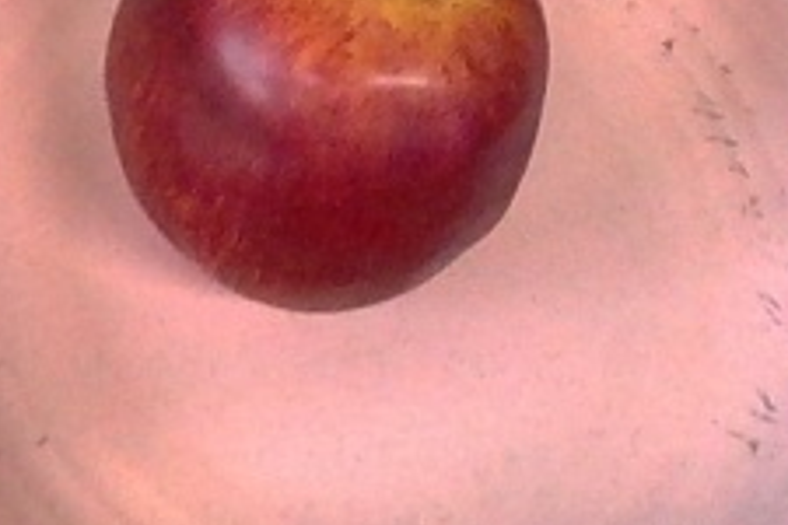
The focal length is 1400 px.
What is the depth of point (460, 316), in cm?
28.0
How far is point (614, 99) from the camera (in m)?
0.313
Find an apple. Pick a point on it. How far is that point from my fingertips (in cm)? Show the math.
Where the fingertips would meet: pixel (344, 469), depth ≈ 10.2 cm
Apple: pixel (330, 47), depth ≈ 22.5 cm
Ahead = object depth − fingertip depth = 22.5 − 10.2 = 12.3 cm
Right of the fingertips ≈ 0.9 cm
Down from the fingertips ≈ -4.2 cm
Straight-line distance = √(ahead² + right² + down²) = √(12.3² + 0.9² + (-4.2)²) = 13.0 cm
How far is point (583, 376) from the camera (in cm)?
28.0
